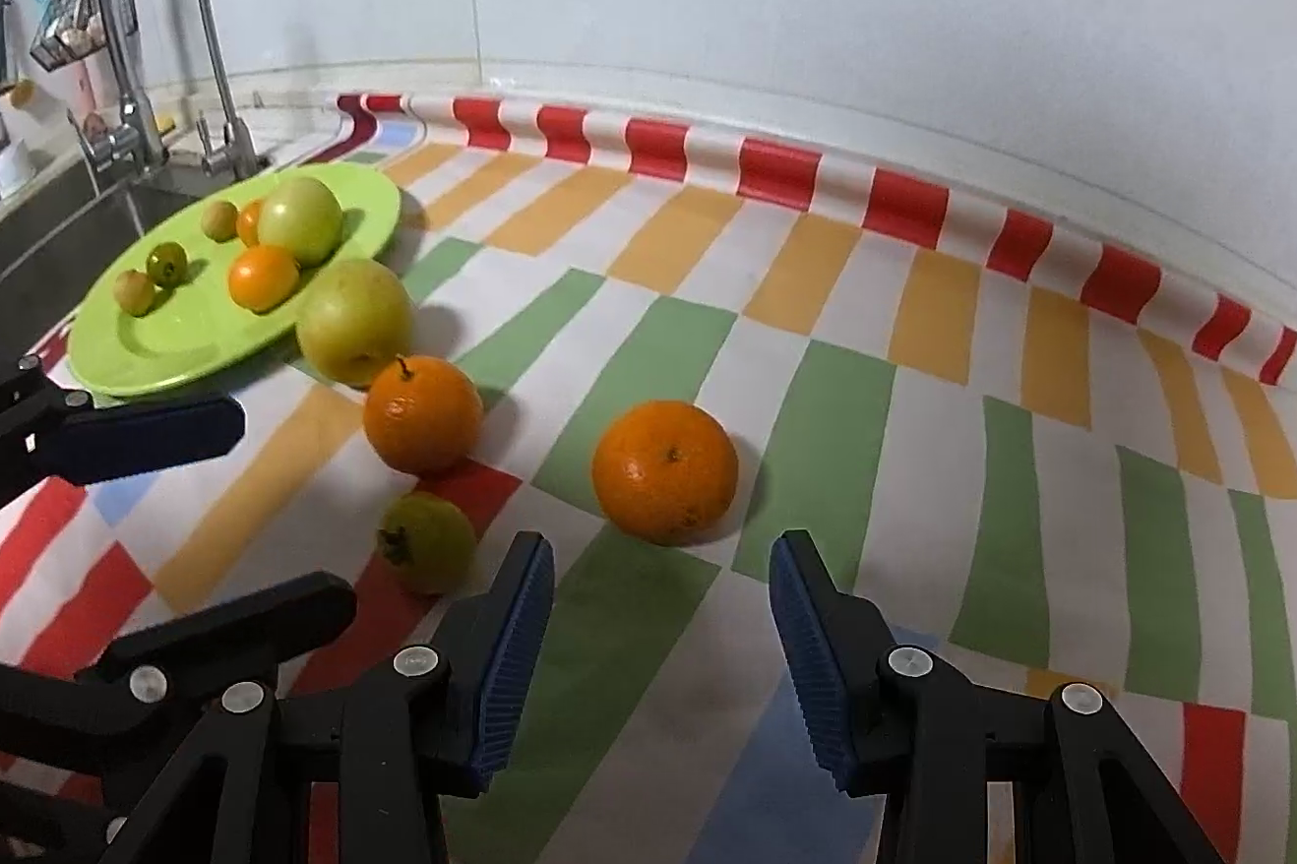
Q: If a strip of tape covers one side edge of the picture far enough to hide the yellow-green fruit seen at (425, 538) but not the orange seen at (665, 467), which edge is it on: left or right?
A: left
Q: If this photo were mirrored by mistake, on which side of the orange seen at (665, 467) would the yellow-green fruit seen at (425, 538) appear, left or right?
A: right
